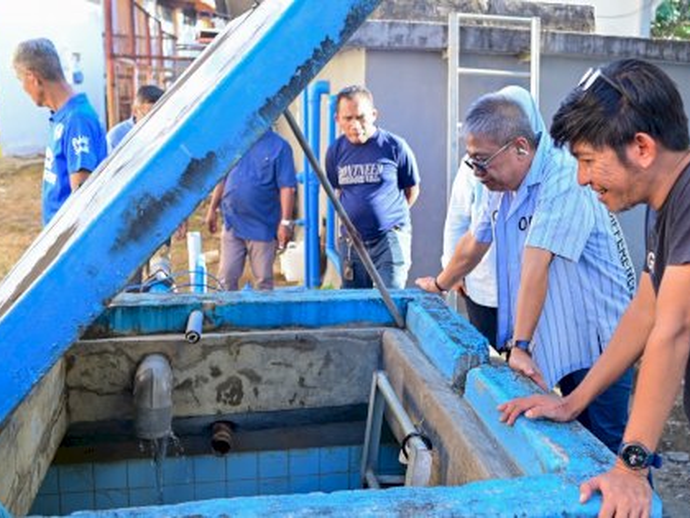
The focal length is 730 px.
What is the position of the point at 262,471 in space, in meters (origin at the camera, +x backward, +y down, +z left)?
(-2.52, 0.72, 0.28)

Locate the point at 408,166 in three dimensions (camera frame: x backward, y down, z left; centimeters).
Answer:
(-455, -57, -40)

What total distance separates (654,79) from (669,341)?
20.4 inches

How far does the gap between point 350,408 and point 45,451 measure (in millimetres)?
984

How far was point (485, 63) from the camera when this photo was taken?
5091 millimetres

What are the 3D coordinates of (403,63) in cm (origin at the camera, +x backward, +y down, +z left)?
(-500, -134, -40)

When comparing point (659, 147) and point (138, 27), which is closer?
point (659, 147)

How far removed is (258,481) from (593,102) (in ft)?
5.64

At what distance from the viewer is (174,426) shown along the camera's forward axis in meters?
2.54

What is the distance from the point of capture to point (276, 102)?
128 centimetres

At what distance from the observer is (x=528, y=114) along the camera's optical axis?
2314 mm

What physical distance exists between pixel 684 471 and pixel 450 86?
2.65 meters

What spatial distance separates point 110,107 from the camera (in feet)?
32.1

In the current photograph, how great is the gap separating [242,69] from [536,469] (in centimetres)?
100

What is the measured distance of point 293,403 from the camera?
2584mm

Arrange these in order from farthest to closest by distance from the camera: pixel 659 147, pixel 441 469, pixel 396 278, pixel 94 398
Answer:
1. pixel 396 278
2. pixel 94 398
3. pixel 441 469
4. pixel 659 147

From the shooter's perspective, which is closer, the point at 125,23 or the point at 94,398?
the point at 94,398

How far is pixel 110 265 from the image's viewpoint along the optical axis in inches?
50.1

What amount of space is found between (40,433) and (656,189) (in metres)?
1.78

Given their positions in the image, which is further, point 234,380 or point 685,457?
point 685,457

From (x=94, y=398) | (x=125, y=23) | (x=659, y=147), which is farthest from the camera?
(x=125, y=23)

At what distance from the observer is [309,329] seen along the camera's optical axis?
256 centimetres

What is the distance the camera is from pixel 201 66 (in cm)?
206
